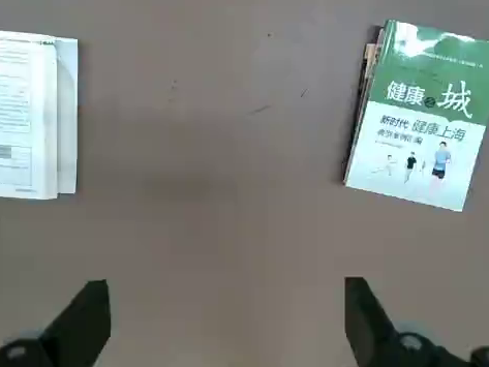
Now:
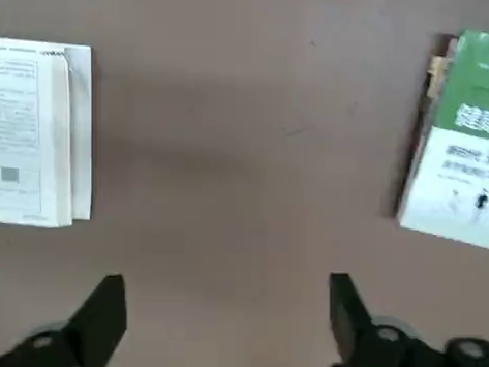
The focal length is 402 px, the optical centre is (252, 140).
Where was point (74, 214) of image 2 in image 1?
[60, 188]
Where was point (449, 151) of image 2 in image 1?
[383, 121]
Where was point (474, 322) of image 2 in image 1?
[413, 272]
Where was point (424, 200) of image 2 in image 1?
[365, 164]
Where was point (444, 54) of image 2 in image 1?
[375, 41]
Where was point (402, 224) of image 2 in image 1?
[348, 185]
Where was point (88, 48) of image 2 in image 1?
[75, 40]
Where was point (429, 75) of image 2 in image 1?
[365, 60]
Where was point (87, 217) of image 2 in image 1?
[72, 191]
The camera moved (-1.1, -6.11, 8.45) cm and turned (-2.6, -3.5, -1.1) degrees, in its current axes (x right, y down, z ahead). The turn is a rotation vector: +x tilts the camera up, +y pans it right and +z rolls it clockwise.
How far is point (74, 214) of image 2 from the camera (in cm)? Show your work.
In image 1: (60, 188)
Lens distortion: small
Without the rotation = (60, 188) rotated by (2.6, 3.5, 1.1) degrees = (89, 165)
Shift in y = 165 − 214 = -49 px
Pixels from centre = 165 − 140 = 25 px
Depth = (focal length × move down − pixels from centre × move ahead) ÷ shift = (402 × (-6.11) − 25 × 8.45) ÷ (-49) = (-2456.22 − 211.25) ÷ (-49) = -2667.47 ÷ (-49) = 54.4 cm
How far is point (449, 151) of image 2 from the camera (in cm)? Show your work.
In image 1: (383, 121)
Lens distortion: small
Without the rotation = (383, 121) rotated by (2.6, 3.5, 1.1) degrees = (412, 105)
Shift in y = 105 − 151 = -46 px
Pixels from centre = 105 − 140 = -35 px
Depth = (focal length × move down − pixels from centre × move ahead) ÷ shift = (402 × (-6.11) − (-35) × 8.45) ÷ (-46) = (-2456.22 − (-295.75)) ÷ (-46) = -2160.47 ÷ (-46) = 47.0 cm
